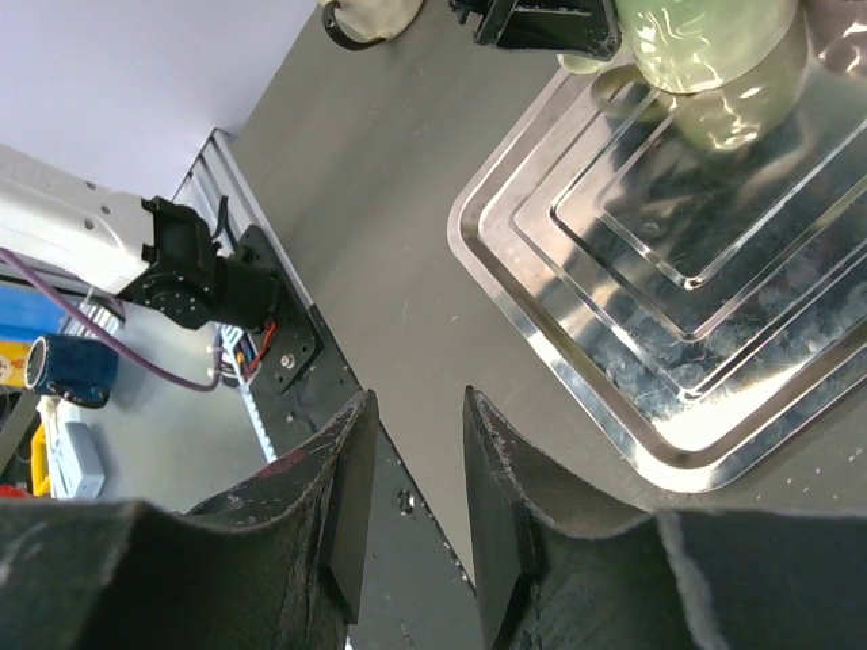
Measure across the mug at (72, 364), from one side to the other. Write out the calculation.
Real span: about 8.2 cm
Edge pixels: (63, 396), (81, 337)
Apparent span = sqrt((81 - 63)^2 + (396 - 337)^2) = 62 px
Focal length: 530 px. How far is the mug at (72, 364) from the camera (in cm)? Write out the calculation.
Distance from the camera = focal length * real span / apparent span = 530 * 8.2 / 62 = 70.1 cm
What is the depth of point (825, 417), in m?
0.245
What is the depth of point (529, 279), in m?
0.359
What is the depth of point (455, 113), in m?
0.433
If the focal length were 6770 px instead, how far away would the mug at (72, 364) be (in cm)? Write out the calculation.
Distance from the camera = focal length * real span / apparent span = 6770 * 8.2 / 62 = 895.4 cm
